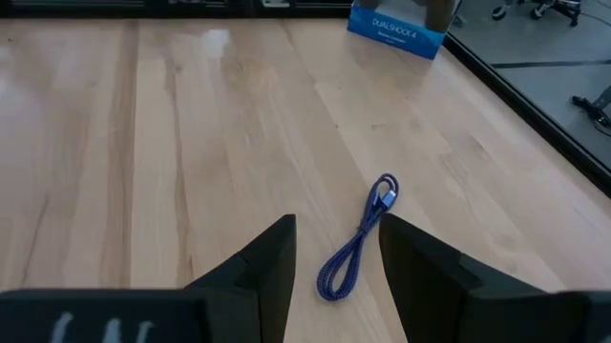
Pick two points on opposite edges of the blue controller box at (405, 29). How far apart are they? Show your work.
Physical size ≈ 16.8 cm
Edges: (347, 29), (447, 29)
Size in pixels = 447 - 347 = 100 px
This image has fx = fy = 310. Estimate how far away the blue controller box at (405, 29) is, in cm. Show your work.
Distance = focal length × physical size / size in pixels = 310 × 16.8 / 100 = 52.1 cm
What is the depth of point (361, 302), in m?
0.256
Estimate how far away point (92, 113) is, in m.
0.351
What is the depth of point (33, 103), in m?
0.348
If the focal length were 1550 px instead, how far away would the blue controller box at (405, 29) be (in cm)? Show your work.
Distance = focal length × physical size / size in pixels = 1550 × 16.8 / 100 = 260.4 cm
